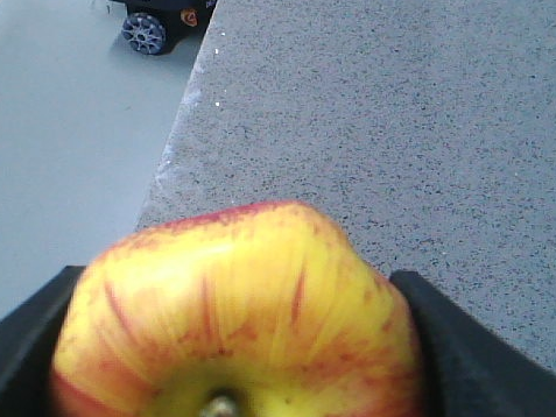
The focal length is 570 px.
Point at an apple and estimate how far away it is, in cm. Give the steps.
Position in the image: (230, 337)
Edge pixels: (61, 332), (415, 332)
Size in the image = 415 - 61 = 354 px
Real size: about 5.8 cm
Distance = focal length * real size / size in the image = 570 * 5.8 / 354 = 9.3 cm
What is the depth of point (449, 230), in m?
0.489
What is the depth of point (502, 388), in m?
0.074
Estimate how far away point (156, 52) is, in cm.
199.7
